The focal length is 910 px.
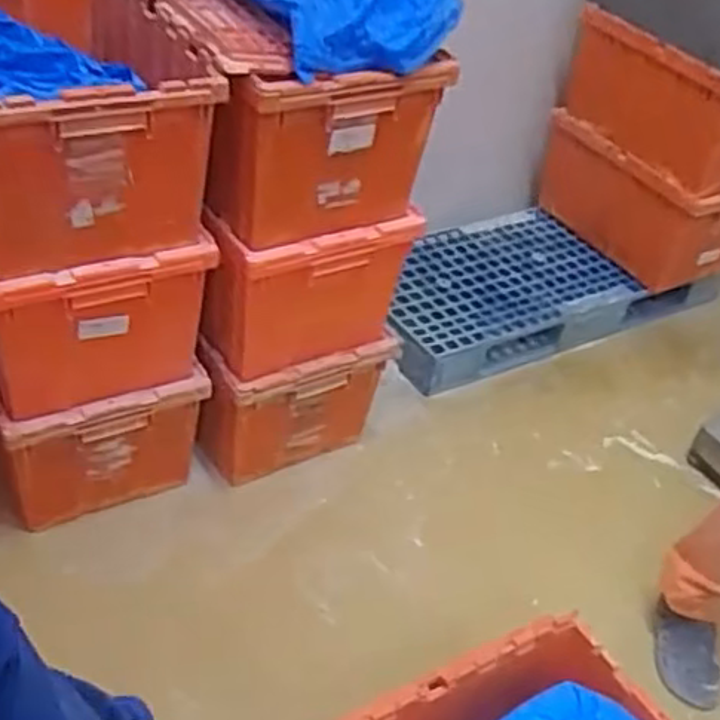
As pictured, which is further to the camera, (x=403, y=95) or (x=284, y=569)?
(x=284, y=569)

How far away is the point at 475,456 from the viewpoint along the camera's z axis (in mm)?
2395

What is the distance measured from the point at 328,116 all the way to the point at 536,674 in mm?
1021

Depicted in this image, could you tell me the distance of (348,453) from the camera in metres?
2.30

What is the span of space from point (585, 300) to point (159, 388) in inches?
59.69

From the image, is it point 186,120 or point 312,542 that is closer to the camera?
point 186,120

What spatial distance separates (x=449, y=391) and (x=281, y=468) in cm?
58.5

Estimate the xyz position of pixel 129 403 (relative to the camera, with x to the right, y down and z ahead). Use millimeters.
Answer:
(-462, 87, 1811)

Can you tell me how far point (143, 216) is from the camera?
1567mm

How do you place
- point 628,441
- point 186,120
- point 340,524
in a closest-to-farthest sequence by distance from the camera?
point 186,120 → point 340,524 → point 628,441

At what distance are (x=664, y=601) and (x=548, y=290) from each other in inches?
46.98

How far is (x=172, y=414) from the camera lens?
198.3cm

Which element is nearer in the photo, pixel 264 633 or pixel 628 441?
pixel 264 633

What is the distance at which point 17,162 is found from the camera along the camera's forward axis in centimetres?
138.5

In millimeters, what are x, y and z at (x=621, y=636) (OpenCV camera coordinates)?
(571, 604, 1947)

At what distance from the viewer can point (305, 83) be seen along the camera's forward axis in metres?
1.53

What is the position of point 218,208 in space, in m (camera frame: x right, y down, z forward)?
(-0.267, -0.285, 1.732)

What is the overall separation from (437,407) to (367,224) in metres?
0.83

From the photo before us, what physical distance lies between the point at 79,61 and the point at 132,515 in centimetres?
96.2

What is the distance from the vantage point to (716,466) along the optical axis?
2.37m

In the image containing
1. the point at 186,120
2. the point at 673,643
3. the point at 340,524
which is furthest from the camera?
the point at 340,524

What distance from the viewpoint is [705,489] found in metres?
2.31

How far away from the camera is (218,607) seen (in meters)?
1.84
